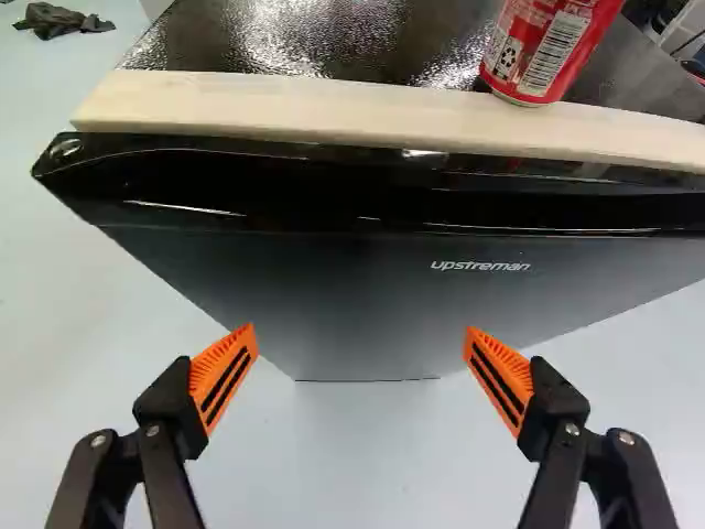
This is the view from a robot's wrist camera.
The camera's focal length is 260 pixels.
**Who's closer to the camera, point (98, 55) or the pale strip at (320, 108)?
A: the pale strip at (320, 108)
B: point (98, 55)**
A: the pale strip at (320, 108)

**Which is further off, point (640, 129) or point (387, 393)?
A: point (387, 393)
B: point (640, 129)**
A: point (387, 393)

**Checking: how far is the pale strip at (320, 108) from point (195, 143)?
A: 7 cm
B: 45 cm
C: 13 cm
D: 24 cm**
A: 7 cm

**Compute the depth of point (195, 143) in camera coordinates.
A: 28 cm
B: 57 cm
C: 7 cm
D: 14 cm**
D: 14 cm

